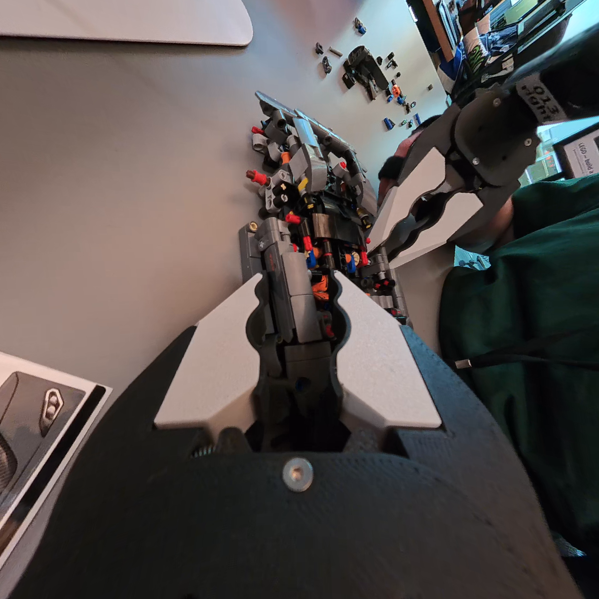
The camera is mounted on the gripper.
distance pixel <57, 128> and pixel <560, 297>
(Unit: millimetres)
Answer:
428 mm
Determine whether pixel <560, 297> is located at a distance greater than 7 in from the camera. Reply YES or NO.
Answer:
YES
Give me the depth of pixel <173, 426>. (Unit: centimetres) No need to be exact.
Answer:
6 cm
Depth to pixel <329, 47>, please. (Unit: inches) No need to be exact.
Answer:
11 in
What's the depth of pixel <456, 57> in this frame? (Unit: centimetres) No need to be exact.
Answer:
148 cm
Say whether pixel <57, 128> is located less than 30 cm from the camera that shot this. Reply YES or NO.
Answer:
YES
